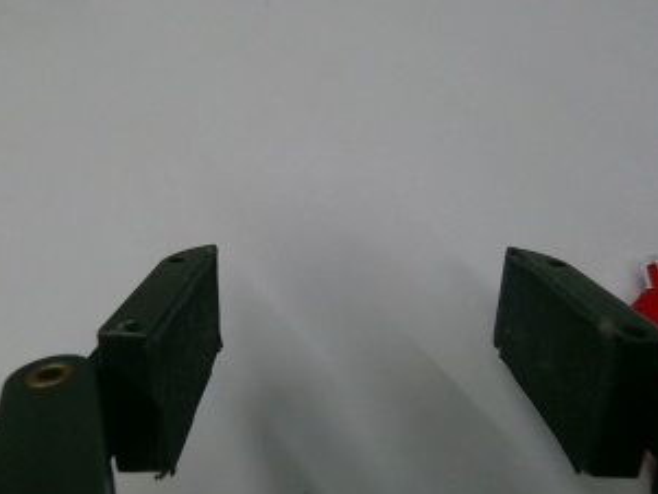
Could you work out the distance between pixel [217, 433] and pixel [521, 116]?
1: 0.309 meters 2: 0.031 meters 3: 0.067 meters 4: 0.144 meters
Answer:
4
Using depth, how far is pixel [355, 339] from pixel [64, 136]?
1: 0.063 meters 2: 0.029 meters 3: 0.133 meters
Answer:
3
What's the camera depth reading for pixel [1, 114]?
1: 0.181 meters 2: 0.268 meters
Answer:
1
I'd like to know which is nearer the camera: pixel [355, 339] or pixel [521, 116].
1: pixel [521, 116] 2: pixel [355, 339]
Answer:
2
I want the one farther from the camera, pixel [217, 433] or pixel [269, 31].
1: pixel [217, 433] 2: pixel [269, 31]
Answer:
2
Looking at this photo, is pixel [64, 136] farther from the camera than pixel [66, 234]?
1: Yes 2: No
Answer:
1
